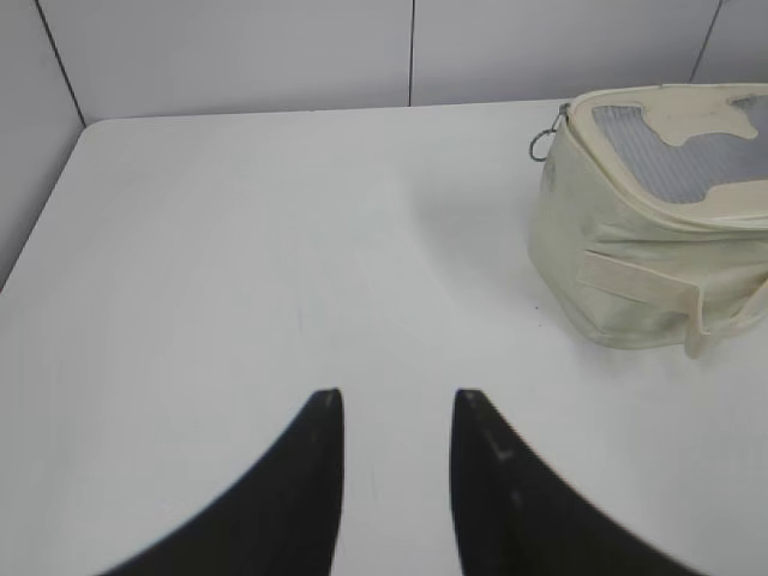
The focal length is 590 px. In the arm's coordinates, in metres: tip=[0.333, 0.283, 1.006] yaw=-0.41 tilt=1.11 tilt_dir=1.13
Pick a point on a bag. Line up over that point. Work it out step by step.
Bag: pixel (654, 253)
Going straight down, the gripper lands: below the image
Error right in the image ≈ 0.157 m
Error up in the image ≈ 0.181 m
Image right, in the arm's axes = (cos(yaw), sin(yaw)) = (cos(-0.41), sin(-0.41)) = (0.917, -0.399)
Image up, in the arm's axes = (-sin(yaw), cos(yaw)) = (0.399, 0.917)
Move = error right × image right + error up × image up = 0.157 × (0.917, -0.399) + 0.181 × (0.399, 0.917) = (0.216, 0.103) m
Target = tip + move = (0.333, 0.283) + (0.216, 0.103) = (0.549, 0.386) m
Length of the move = √(0.216² + 0.103²) = 0.239 m
Lined up before the move (within 0.02 m)? 0.239 ≥ 0.02, so no
